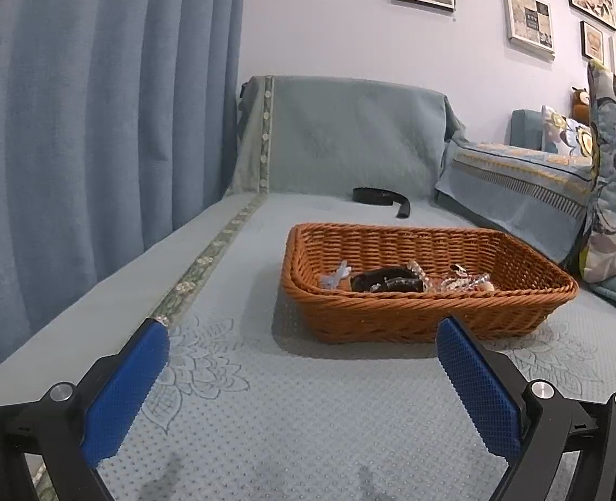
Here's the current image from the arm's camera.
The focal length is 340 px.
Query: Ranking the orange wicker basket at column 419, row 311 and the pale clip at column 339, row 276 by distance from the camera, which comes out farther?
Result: pale clip
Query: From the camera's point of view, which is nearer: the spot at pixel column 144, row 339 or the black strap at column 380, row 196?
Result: spot at pixel column 144, row 339
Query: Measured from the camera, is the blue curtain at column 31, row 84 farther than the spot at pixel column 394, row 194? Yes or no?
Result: no
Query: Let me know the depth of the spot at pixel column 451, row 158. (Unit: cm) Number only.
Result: 112.0
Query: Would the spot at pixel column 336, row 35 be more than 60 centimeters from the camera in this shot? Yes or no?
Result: yes
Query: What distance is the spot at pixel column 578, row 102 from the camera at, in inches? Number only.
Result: 46.8
